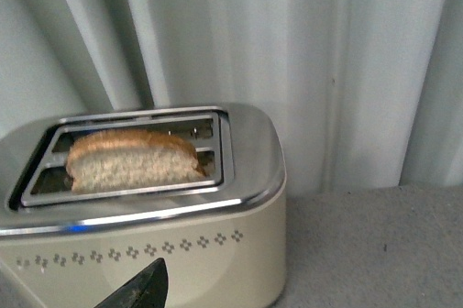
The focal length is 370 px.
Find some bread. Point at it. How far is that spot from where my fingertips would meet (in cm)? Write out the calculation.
Where the fingertips would meet: at (307, 268), depth ≈ 10.0 cm
Bread: at (130, 159), depth ≈ 26.0 cm
Forward = object depth - fingertip depth = 26.0 - 10.0 = 16.0 cm
Right of the fingertips ≈ -11.4 cm
Down from the fingertips ≈ -4.2 cm
Total distance = √(forward² + right² + down²) = √(16.0² + (-11.4)² + (-4.2)²) = 20.1 cm
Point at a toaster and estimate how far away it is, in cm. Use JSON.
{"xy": [68, 247], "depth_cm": 26.5}
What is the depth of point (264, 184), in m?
0.281
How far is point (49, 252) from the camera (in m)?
0.266
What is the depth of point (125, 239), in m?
0.269
